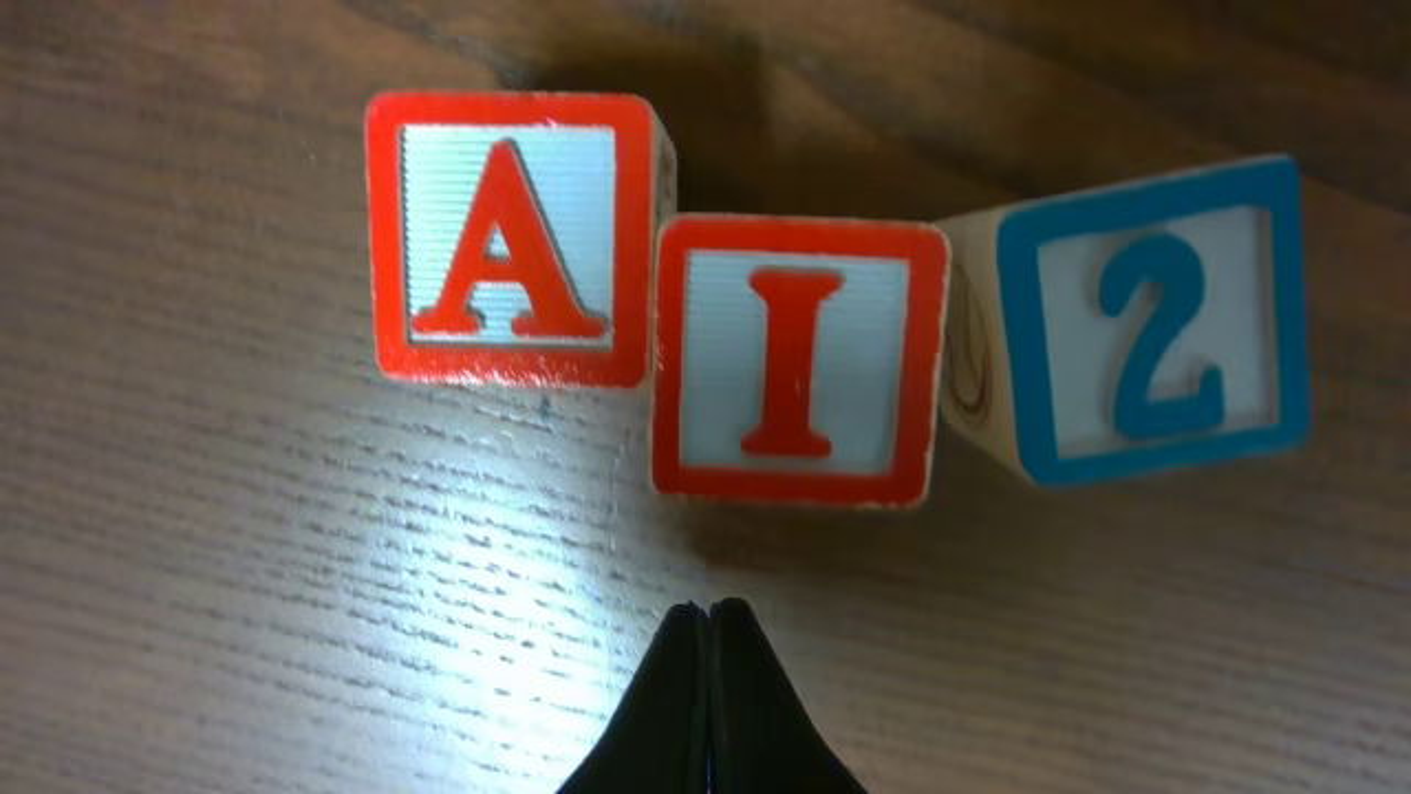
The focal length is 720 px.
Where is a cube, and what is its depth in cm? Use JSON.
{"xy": [801, 298], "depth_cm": 7.3}
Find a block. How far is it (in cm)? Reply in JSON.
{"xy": [521, 179], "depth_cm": 7.2}
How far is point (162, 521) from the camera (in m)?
0.114
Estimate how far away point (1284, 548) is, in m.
0.106
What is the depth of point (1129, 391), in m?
0.073
